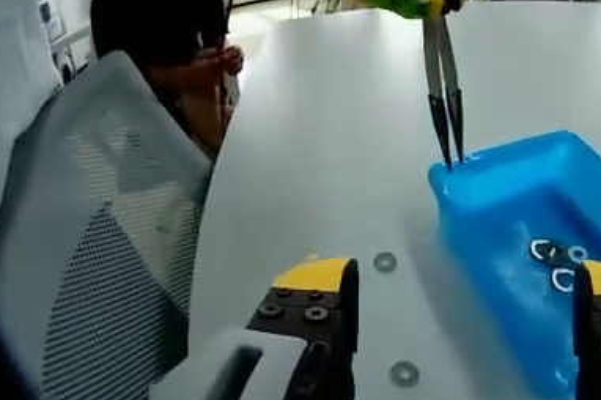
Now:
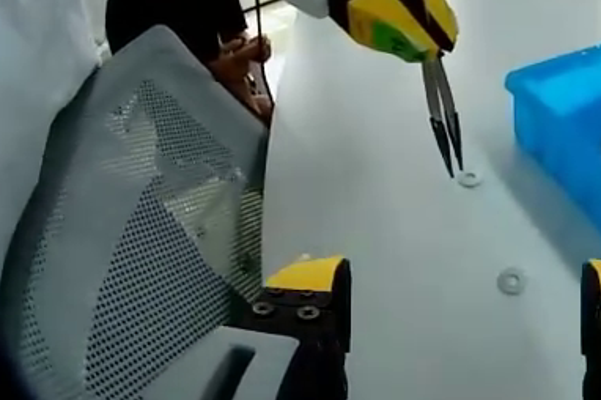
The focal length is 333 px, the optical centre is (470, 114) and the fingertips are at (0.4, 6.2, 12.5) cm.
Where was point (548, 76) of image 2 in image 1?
[482, 169]
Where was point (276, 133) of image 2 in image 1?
[224, 157]
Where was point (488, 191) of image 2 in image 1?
[399, 278]
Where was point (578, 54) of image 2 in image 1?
[523, 143]
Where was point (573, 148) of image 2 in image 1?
[492, 251]
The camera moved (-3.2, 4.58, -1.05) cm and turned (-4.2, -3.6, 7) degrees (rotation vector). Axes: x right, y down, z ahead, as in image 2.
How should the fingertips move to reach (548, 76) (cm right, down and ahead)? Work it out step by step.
In image 1: (482, 169)
Lens distortion: small
Without the rotation = (482, 169) rotated by (4.2, 3.6, -7) degrees = (508, 141)
Disparity in y = 141 - 76 = 65 px
Pixels from centre = 141 - 114 = 27 px
Depth = (focal length * move down - pixels from centre * move ahead) / disparity = (333 * 4.58 - 27 * (-1.05)) / 65 = (1525.14 - (-28.35)) / 65 = 1553.49 / 65 = 23.9 cm
Right of the camera: about 5.8 cm
Down from the camera: about -2.8 cm
Offset = (right, down, depth) - fingertips = (5.8, -2.8, 23.9) - (0.4, 6.2, 12.5) = (5.4, -9.0, 11.4) cm
Would the fingertips close on that exact spot? no
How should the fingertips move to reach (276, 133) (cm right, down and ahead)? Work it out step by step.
In image 1: (224, 157)
Lens distortion: too large to triangulate
Estimated depth: about 28.2 cm
Right of the camera: about -18.7 cm
Down from the camera: about 1.8 cm
Offset = (right, down, depth) - fingertips = (-18.7, 1.8, 28.2) - (0.4, 6.2, 12.5) = (-19.1, -4.4, 15.7) cm
Would the fingertips close on that exact spot? no
